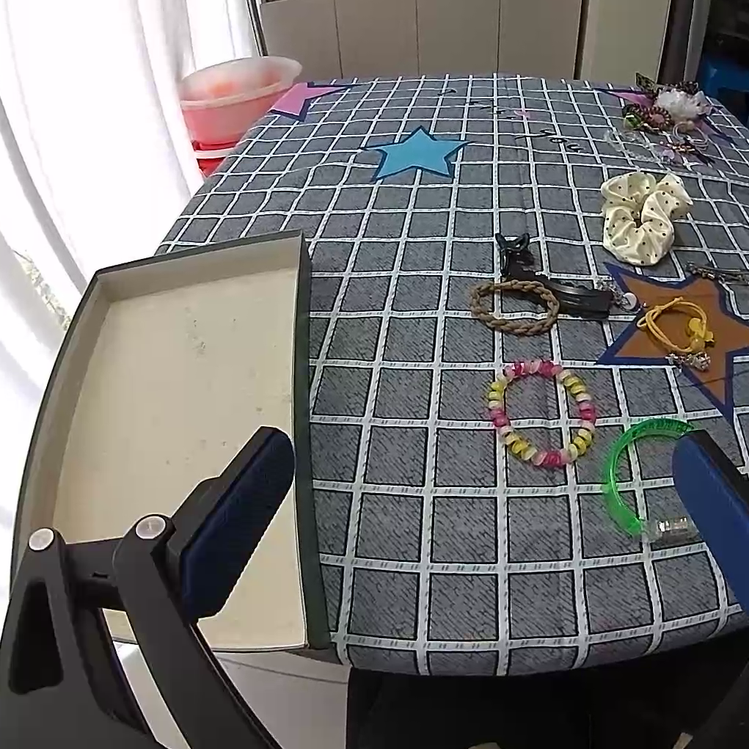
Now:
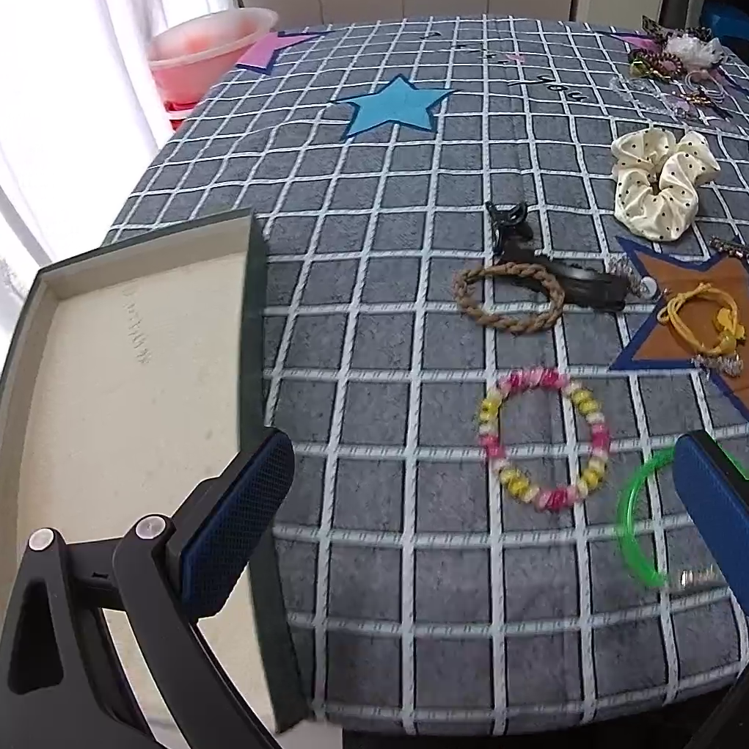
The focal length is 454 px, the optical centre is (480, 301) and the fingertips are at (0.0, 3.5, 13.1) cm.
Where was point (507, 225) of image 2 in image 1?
[513, 252]
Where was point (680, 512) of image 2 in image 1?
[658, 478]
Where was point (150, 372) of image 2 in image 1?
[205, 362]
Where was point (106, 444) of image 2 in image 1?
[159, 420]
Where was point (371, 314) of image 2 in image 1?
[400, 318]
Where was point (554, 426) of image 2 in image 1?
[550, 405]
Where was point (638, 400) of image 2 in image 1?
[620, 387]
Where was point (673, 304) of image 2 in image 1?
[650, 314]
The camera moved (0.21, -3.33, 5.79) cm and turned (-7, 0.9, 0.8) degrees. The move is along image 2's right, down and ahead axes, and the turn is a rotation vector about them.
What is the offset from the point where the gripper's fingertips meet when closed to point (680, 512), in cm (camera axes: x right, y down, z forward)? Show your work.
Match in image 1: (658, 478)
Lens distortion: too large to triangulate
Depth by eye: about 19.1 cm
Right of the camera: about 9.9 cm
Down from the camera: about 10.4 cm
From the fingertips = (right, down, depth) - fingertips = (9.9, 10.4, 19.1) - (0.0, 3.5, 13.1) = (9.9, 6.9, 6.0) cm
Between the fingers? no
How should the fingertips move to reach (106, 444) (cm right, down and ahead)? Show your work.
Match in image 1: (159, 420)
Lens distortion: too large to triangulate
Depth by eye: about 18.8 cm
Right of the camera: about -22.0 cm
Down from the camera: about 8.4 cm
From the fingertips = (right, down, depth) - fingertips = (-22.0, 8.4, 18.8) - (0.0, 3.5, 13.1) = (-22.0, 4.9, 5.7) cm
Between the fingers? no
